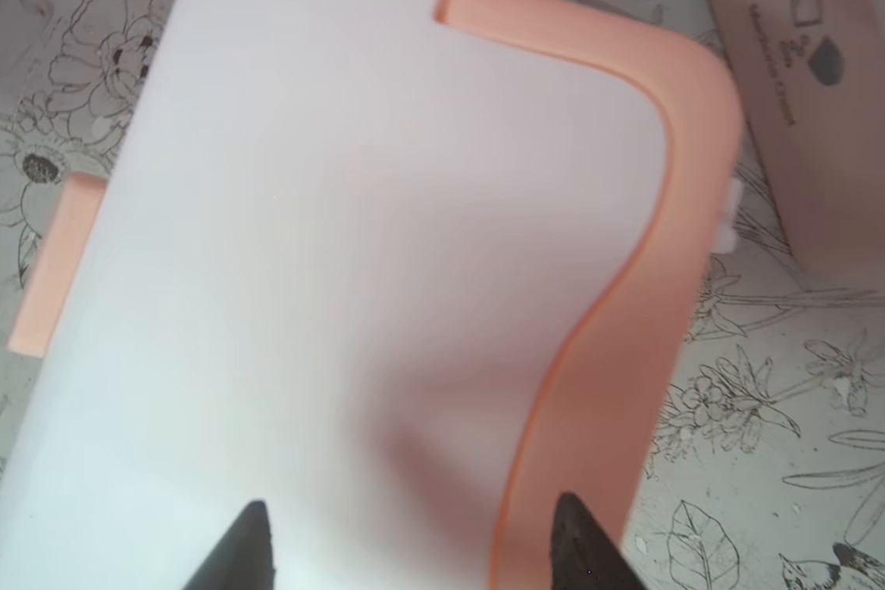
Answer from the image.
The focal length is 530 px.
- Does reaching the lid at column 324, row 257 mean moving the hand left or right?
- Hmm, left.
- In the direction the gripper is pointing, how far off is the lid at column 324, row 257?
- Looks like 5.3 cm.
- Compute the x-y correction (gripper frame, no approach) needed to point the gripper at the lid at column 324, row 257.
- Go 2.2 cm left and 2.3 cm up.
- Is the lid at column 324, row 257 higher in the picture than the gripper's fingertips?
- Yes.
